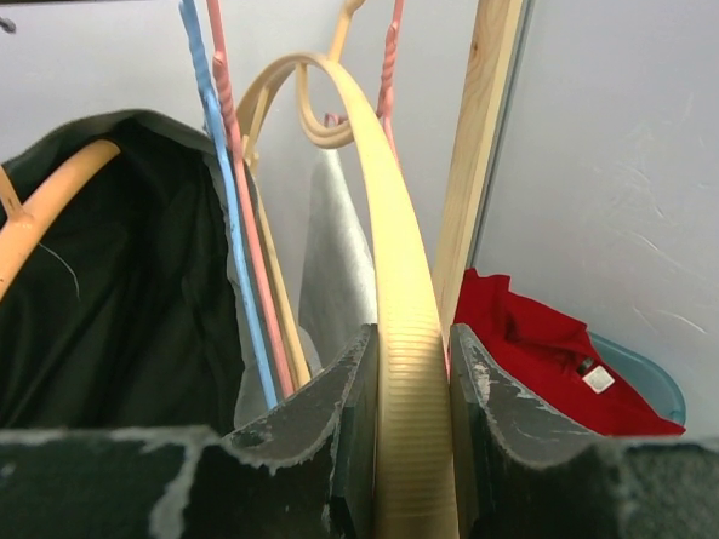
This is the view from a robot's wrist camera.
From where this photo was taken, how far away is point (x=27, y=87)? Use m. 0.440
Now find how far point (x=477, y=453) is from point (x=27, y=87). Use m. 0.484
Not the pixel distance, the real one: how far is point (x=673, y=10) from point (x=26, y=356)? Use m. 0.658
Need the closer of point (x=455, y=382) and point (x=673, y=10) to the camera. point (x=455, y=382)
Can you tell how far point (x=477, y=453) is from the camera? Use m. 0.081
